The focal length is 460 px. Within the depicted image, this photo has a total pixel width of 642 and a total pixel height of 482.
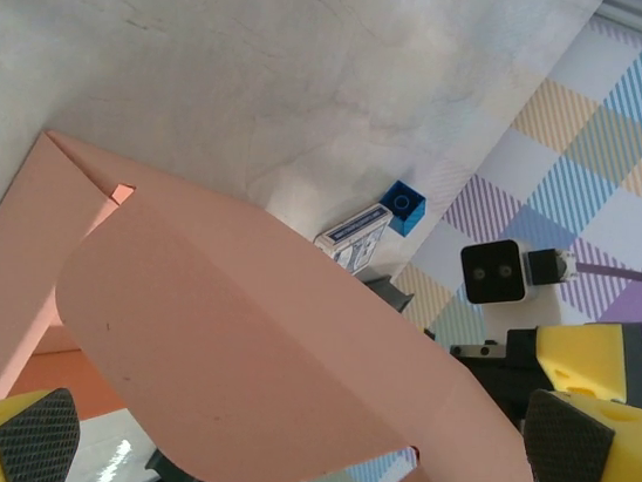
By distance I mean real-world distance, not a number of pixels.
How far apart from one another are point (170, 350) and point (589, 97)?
773 millimetres

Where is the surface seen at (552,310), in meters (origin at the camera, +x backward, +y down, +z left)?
(-0.306, 0.045, -0.150)

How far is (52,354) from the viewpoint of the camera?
0.677ft

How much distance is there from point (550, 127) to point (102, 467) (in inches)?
28.46

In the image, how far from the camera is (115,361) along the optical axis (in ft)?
0.32

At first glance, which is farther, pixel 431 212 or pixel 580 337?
pixel 431 212

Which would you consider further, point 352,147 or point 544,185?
point 544,185

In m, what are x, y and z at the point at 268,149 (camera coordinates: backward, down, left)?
(-0.245, -0.049, 0.028)

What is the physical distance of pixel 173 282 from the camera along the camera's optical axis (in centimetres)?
10.7

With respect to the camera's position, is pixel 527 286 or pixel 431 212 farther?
pixel 431 212

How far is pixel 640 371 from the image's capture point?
220 mm

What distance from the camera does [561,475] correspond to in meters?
0.08

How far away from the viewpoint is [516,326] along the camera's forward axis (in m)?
0.31

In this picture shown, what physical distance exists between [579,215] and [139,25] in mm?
698

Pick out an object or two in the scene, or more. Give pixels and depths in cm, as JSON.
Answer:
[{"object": "paper box", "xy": [245, 345], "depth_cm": 10.2}]

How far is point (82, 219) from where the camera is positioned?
0.422ft

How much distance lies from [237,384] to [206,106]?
5.18 inches

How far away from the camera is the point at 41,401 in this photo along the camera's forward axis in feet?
0.26
